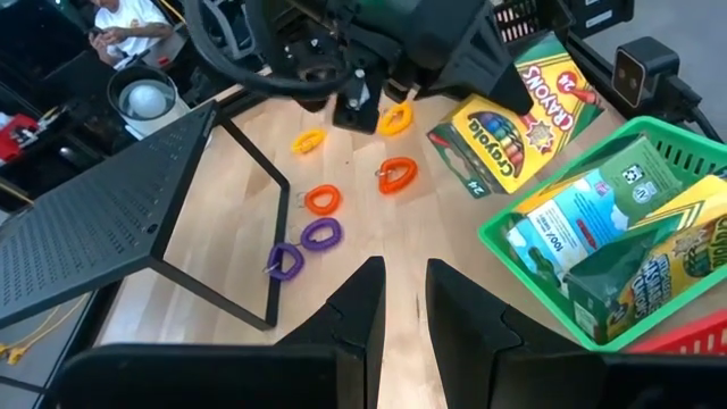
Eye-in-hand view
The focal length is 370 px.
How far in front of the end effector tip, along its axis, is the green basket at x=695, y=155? 139 mm
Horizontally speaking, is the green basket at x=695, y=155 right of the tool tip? yes
